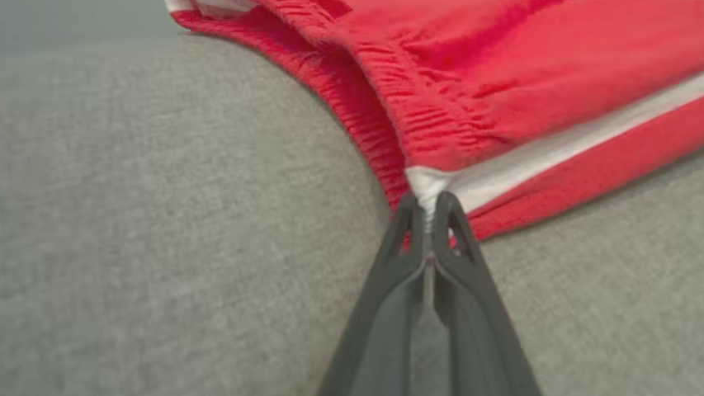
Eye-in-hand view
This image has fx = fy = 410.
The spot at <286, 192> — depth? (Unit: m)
0.112
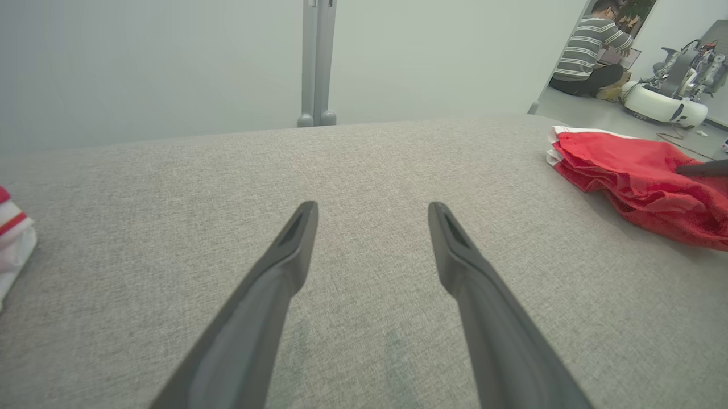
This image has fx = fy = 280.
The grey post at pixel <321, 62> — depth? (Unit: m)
0.606
